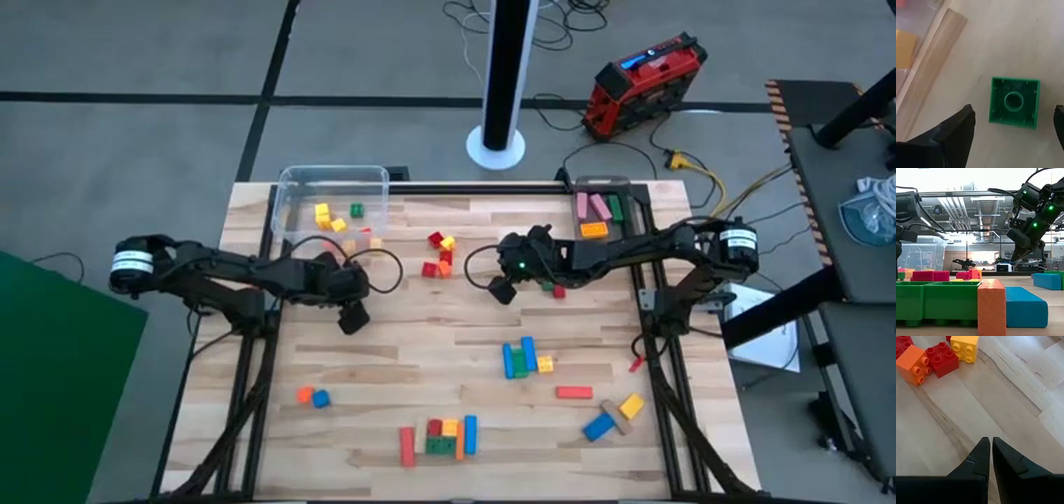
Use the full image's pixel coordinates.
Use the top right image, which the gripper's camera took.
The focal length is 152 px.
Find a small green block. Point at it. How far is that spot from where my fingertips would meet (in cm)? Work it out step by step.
Where the fingertips would meet: at (1015, 111), depth ≈ 11.0 cm
Small green block: at (1014, 102), depth ≈ 12.0 cm
Ahead = object depth − fingertip depth = 12.0 − 11.0 = 1.0 cm
Right of the fingertips ≈ 0.0 cm
Down from the fingertips ≈ -0.6 cm
Straight-line distance = √(ahead² + right² + down²) = √(1.0² + 0.0² + (-0.6)²) = 1.2 cm
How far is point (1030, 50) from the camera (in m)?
0.118
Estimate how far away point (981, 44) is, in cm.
12.6
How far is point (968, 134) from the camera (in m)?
0.088
